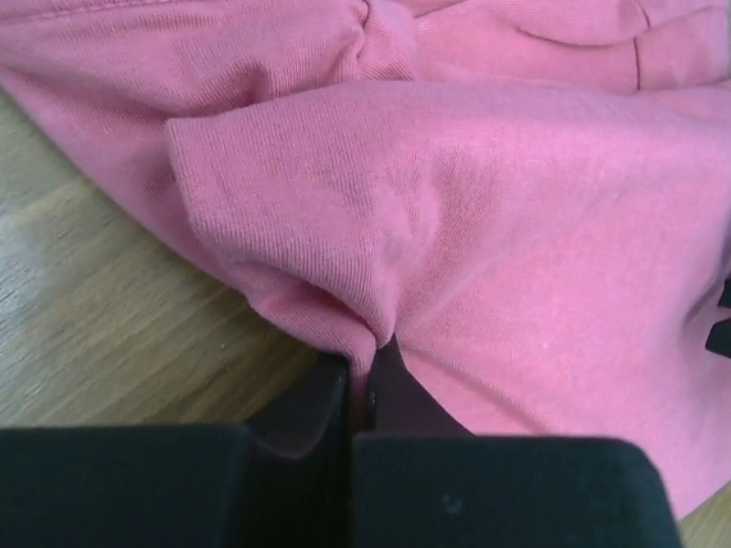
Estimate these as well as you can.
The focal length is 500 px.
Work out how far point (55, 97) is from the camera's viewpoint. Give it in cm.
Depth: 11 centimeters.
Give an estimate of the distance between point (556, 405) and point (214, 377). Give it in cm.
That's roughly 12 centimeters.
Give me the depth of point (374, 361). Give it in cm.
Approximately 11 centimeters.
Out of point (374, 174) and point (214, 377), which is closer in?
Point (374, 174) is closer to the camera.
